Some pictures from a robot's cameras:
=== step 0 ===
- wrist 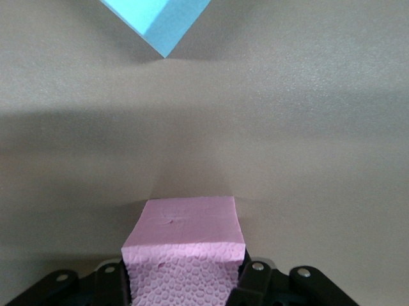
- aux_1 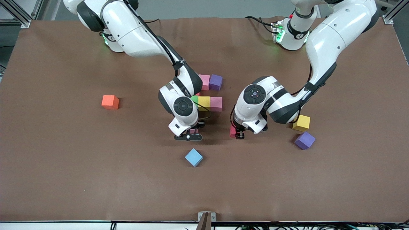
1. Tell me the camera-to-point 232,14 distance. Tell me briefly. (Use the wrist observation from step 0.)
That's 15.0 centimeters.
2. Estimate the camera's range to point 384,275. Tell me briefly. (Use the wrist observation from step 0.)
Maybe 18.7 centimeters.
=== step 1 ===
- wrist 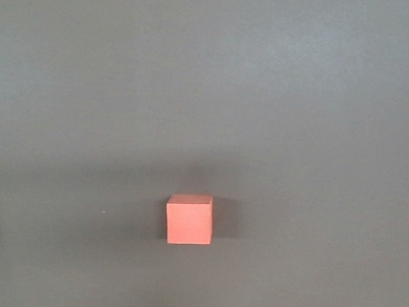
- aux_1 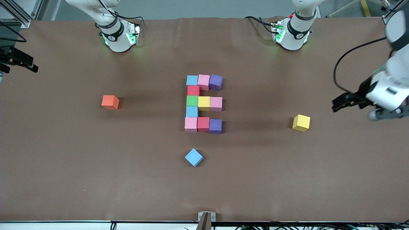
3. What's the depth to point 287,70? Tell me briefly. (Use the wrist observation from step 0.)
Depth: 15.6 centimeters.
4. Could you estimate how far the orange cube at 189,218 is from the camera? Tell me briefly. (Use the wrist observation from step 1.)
57.9 centimeters from the camera.
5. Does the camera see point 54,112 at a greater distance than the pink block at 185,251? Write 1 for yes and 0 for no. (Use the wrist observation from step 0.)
1
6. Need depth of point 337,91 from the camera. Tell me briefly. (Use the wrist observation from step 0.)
About 15.9 centimeters from the camera.
